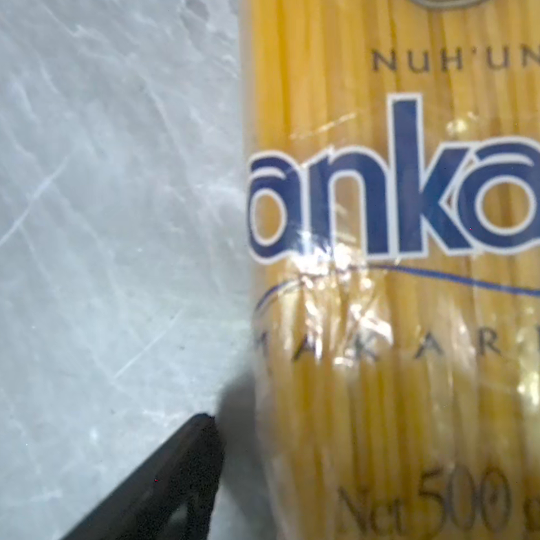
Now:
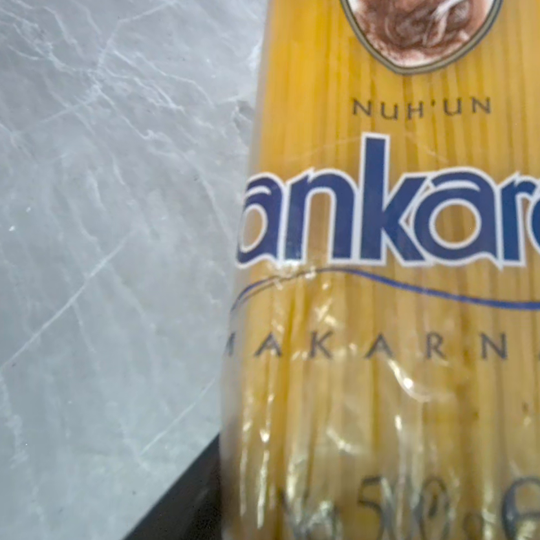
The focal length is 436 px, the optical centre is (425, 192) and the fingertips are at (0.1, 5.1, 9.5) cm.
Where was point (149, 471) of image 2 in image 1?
[125, 393]
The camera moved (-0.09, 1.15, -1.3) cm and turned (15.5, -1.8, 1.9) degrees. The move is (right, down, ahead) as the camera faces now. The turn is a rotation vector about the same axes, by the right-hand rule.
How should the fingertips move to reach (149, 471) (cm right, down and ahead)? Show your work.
In image 1: (125, 393)
Lens distortion: small
With the camera's turn undone = (125, 393) rotated by (-15.5, 1.8, -1.9) degrees = (100, 566)
Disparity in y = 566 − 471 = 95 px
Pixels from centre = 566 − 192 = 374 px
Depth = (focal length × move down − pixels from centre × move ahead) ÷ disparity = (436 × 1.15 − 374 × (-1.3)) ÷ 95 = (501.4 − (-486.2)) ÷ 95 = 987.6 ÷ 95 = 10.4 cm
Right of the camera ≈ -6.6 cm
Down from the camera ≈ 6.2 cm
Offset = (right, down, depth) − fingertips = (-6.6, 6.2, 10.4) − (0.1, 5.1, 9.5) = (-6.7, 1.1, 0.9) cm
Between the fingers? no
